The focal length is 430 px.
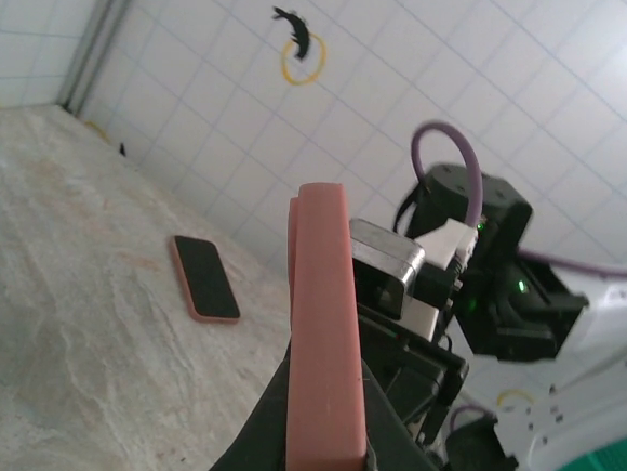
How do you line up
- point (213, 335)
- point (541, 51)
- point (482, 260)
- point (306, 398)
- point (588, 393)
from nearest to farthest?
point (306, 398), point (482, 260), point (588, 393), point (213, 335), point (541, 51)

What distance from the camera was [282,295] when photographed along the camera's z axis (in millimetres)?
686

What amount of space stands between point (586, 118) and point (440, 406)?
572 mm

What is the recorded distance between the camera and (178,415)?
421mm

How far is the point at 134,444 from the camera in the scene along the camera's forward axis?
0.374 metres

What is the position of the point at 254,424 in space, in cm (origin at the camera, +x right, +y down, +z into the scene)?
(-0.9, 2.9, 6.5)

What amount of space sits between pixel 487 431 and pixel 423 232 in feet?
1.068

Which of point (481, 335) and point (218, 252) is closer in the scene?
point (481, 335)

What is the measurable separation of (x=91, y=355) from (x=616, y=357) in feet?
1.770

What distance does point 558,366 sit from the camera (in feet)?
2.405

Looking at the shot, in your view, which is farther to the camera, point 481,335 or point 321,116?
point 321,116

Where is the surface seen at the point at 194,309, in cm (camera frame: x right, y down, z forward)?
(-14.8, 9.1, 52.8)

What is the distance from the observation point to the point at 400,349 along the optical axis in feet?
0.748

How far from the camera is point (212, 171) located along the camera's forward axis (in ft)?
2.474

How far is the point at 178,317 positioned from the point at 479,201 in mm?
391

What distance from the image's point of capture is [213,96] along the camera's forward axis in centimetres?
70.5

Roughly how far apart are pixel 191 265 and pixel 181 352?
0.455 feet

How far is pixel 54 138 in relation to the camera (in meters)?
0.620

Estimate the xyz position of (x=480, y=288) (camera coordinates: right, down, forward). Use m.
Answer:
(0.121, 0.038, 0.305)

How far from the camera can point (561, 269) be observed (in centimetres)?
33.6

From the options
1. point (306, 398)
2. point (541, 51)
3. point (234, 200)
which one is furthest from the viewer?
point (234, 200)

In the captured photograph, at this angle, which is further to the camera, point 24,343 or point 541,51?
point 541,51

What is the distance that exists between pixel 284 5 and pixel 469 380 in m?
0.724
